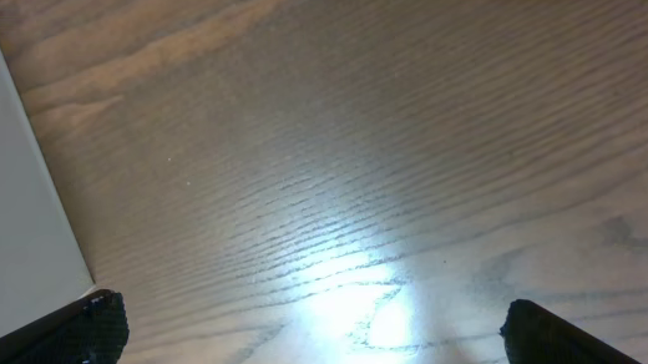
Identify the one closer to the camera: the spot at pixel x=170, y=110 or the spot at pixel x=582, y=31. That's the spot at pixel x=582, y=31.
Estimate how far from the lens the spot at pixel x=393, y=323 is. Roughly 272 mm.
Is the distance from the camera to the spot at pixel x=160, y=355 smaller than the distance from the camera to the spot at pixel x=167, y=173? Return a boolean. False
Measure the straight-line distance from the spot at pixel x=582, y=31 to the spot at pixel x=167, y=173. Somewhere around 250 mm.
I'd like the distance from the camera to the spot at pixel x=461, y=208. 245 mm or so.
